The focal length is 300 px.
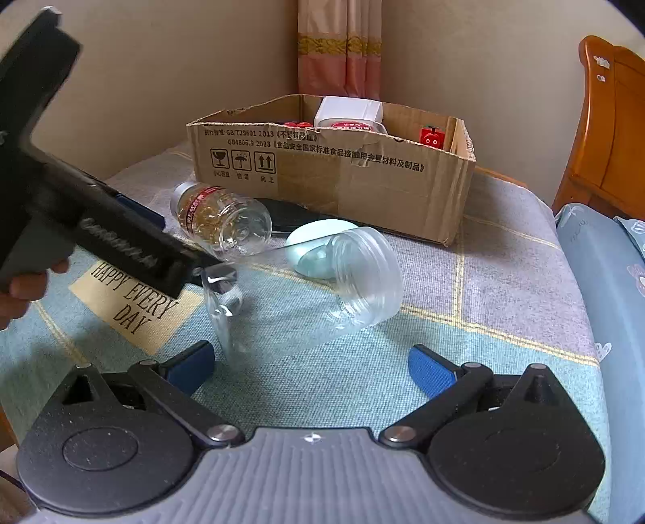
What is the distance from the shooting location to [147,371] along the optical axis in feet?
0.264

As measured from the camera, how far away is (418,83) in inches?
33.45

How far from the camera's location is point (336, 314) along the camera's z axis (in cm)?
17.7

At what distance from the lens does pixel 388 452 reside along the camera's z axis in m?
0.051

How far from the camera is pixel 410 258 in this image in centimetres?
21.9

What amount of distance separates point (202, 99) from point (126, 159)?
0.695 ft

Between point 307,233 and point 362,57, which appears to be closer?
point 307,233

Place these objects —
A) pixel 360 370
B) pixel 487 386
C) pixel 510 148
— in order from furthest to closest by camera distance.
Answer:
pixel 510 148, pixel 360 370, pixel 487 386

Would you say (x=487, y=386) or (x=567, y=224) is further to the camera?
(x=567, y=224)

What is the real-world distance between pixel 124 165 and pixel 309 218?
0.388 meters

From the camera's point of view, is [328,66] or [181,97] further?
[328,66]

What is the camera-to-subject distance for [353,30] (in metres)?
0.572

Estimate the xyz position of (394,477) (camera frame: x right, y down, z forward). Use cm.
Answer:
(1.5, 3.6, 4.4)

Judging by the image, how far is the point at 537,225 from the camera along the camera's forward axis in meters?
0.278

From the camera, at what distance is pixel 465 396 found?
69 mm

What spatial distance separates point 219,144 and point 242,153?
2.6 centimetres

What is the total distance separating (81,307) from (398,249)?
9.64 inches

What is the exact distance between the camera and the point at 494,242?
24.3cm

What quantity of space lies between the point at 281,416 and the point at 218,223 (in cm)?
11.5

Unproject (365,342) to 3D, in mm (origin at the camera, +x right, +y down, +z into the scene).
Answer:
(30, 36, 162)

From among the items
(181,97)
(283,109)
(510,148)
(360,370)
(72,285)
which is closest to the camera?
(360,370)

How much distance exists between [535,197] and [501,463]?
44.9 cm

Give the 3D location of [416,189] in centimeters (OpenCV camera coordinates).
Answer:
(7.7, -6.4, 20.5)
